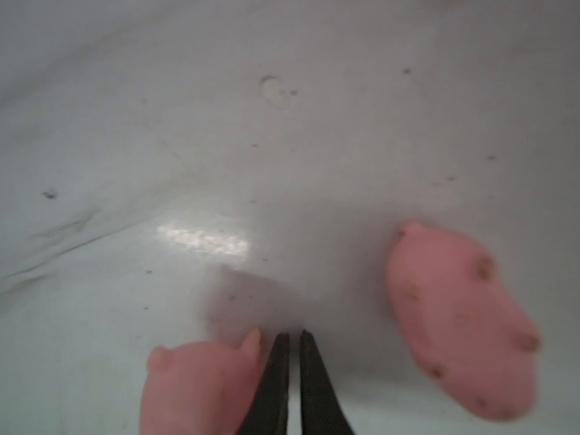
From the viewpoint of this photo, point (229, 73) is 3.0 inches away.
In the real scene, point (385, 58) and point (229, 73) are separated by 1.9 inches, point to point.
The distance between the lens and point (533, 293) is 3.3 inches.
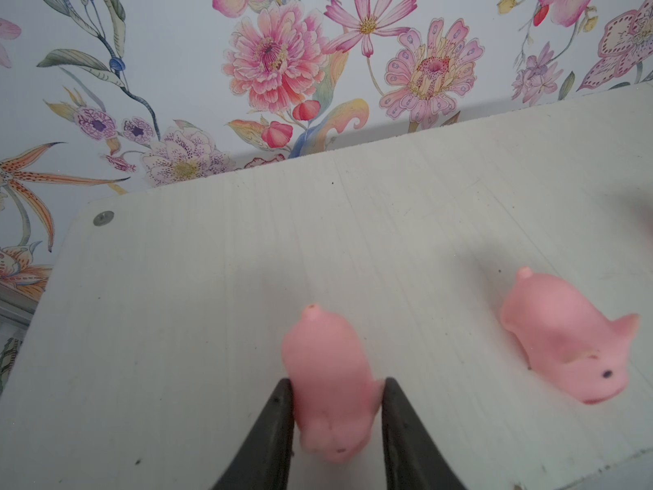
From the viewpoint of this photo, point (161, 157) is 14.9 inches away.
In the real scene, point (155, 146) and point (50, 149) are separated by 4.2 inches, point to point.
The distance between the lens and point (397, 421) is 2.9 inches.
